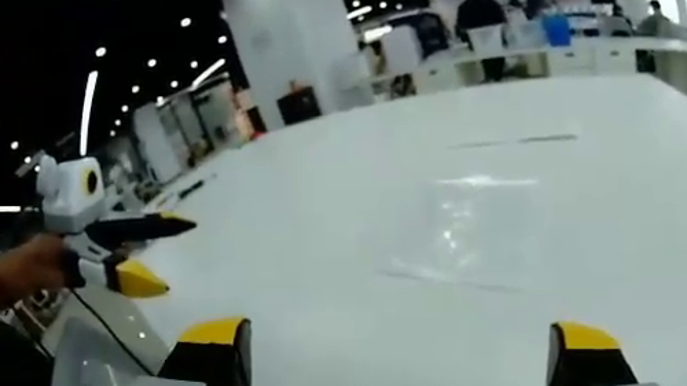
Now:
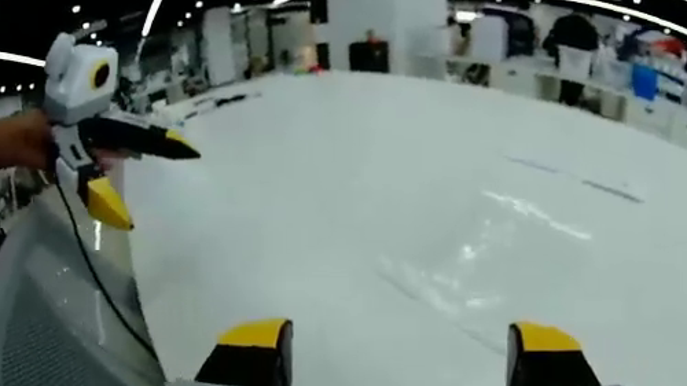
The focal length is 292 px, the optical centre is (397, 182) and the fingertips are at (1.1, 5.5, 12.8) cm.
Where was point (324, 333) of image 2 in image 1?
[345, 334]
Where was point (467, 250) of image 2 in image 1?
[443, 231]
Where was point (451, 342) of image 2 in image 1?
[459, 299]
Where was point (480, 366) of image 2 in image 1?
[492, 308]
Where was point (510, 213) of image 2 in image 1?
[468, 191]
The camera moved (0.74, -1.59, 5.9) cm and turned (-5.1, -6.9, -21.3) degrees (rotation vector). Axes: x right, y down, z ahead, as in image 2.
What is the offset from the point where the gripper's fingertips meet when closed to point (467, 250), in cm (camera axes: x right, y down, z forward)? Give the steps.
Match in image 1: (443, 231)
Lens distortion: small
Corrected for the turn = (443, 231) rotated by (5.1, 6.9, 21.3) degrees = (462, 226)
Shift in y = 226 - 250 = -24 px
Pixels from centre = 226 - 182 = 44 px
Depth = (focal length * move down - pixels from centre * move ahead) / shift = (292 * (-1.59) - 44 * 5.9) / (-24) = (-464.28 - 259.6) / (-24) = -723.88 / (-24) = 30.2 cm
Right of the camera: about 7.6 cm
Down from the camera: about 7.3 cm
From the fingertips = (right, down, depth) - fingertips = (7.6, 7.3, 30.2) - (1.1, 5.5, 12.8) = (6.5, 1.8, 17.4) cm
Between the fingers? no
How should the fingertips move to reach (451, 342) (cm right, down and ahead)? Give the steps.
Match in image 1: (459, 299)
Lens distortion: too large to triangulate
Depth by eye: about 20.2 cm
Right of the camera: about 4.3 cm
Down from the camera: about 12.6 cm
From the fingertips = (right, down, depth) - fingertips = (4.3, 12.6, 20.2) - (1.1, 5.5, 12.8) = (3.2, 7.1, 7.4) cm
Between the fingers? no
